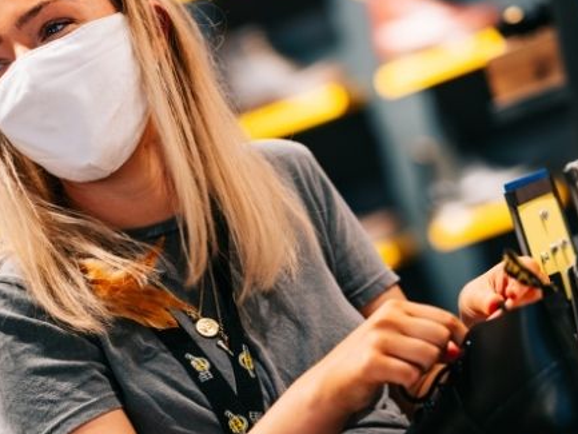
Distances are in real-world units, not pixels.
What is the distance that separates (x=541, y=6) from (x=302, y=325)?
214 centimetres

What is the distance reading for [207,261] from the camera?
5.00ft

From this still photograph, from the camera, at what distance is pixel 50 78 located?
154cm

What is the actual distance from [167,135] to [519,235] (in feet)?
1.63

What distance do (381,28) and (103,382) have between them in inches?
130

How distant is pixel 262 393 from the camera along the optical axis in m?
1.43

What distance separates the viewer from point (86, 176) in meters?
1.56

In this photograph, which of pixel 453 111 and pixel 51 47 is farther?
pixel 453 111

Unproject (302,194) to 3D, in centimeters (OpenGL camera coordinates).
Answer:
(2, 3, -174)

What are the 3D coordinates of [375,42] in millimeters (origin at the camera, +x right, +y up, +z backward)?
(338, 680, -4519)

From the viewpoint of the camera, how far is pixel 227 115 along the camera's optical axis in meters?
1.70

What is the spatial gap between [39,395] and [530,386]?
1.94 feet

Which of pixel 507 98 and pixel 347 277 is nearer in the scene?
pixel 347 277

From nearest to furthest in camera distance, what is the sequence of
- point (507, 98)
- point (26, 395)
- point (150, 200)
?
point (26, 395)
point (150, 200)
point (507, 98)

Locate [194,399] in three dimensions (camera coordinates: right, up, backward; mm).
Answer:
(-114, -221, -1397)

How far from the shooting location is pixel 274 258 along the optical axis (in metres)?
1.55

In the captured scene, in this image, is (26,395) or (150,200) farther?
(150,200)

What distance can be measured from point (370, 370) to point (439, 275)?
349 cm

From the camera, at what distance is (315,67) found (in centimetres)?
462

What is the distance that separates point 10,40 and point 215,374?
1.73 ft

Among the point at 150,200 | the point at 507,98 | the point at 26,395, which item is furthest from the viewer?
the point at 507,98

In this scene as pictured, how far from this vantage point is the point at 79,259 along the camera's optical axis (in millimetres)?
1458

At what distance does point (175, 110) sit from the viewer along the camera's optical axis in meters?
1.63
